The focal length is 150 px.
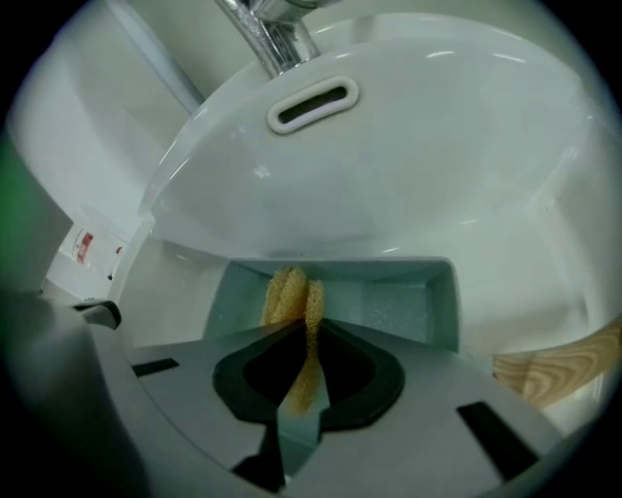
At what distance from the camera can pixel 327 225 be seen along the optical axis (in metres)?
0.121

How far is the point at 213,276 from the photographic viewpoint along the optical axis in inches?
7.94

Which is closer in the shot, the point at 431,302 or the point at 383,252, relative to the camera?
the point at 431,302

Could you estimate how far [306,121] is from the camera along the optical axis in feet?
0.219

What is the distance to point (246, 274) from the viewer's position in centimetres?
15.1

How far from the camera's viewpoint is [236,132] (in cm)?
7.4

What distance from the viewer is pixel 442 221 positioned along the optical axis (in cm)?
9.7

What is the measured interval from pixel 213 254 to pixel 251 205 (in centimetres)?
11.6

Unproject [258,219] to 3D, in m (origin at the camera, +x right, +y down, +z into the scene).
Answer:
(-0.049, -0.027, 0.126)

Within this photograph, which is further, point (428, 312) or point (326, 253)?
point (326, 253)

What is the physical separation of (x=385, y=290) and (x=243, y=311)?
0.458 feet

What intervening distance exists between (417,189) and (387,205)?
0.96 inches

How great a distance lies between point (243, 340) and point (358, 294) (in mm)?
91

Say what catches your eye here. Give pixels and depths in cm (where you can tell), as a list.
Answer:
- handle (565,366)
- pan (395,303): 10.1 cm
- sponge (289,293): 11.4 cm

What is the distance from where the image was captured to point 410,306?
9.5 centimetres

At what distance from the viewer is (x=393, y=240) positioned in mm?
119

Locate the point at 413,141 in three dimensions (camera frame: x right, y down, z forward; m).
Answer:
(0.059, -0.063, 0.064)

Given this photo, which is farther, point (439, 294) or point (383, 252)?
point (383, 252)
